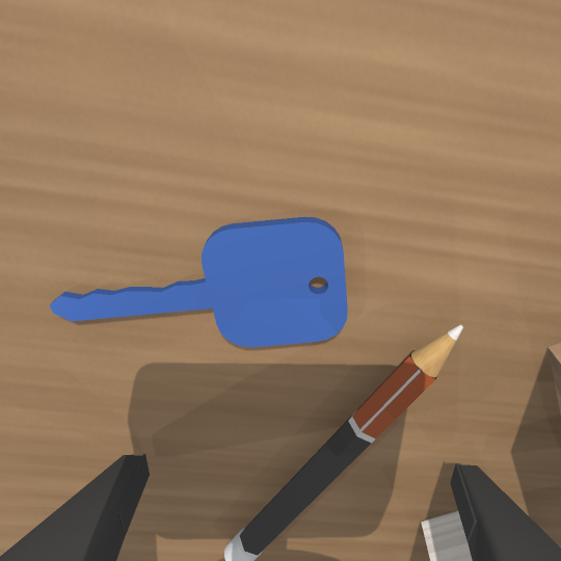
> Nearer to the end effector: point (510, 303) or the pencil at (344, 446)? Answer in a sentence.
The pencil at (344, 446) is nearest.
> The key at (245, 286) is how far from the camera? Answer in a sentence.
The depth is 3.5 inches.
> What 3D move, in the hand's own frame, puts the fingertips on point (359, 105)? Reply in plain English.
0.5 inches right, 3.4 inches up and 0.2 inches forward to reach point (359, 105).
